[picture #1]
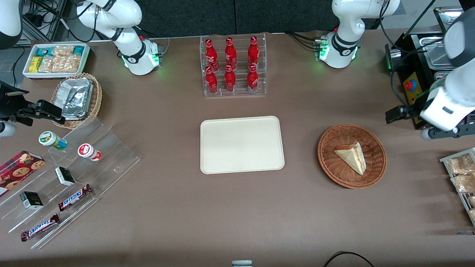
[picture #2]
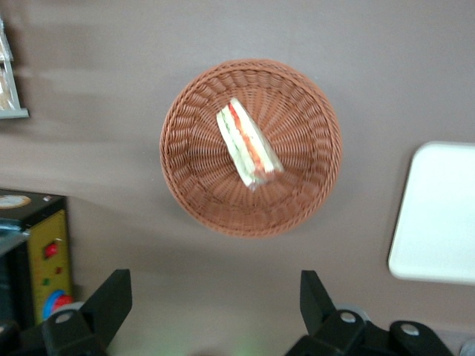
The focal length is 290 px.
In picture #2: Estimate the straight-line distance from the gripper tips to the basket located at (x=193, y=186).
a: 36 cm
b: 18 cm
a

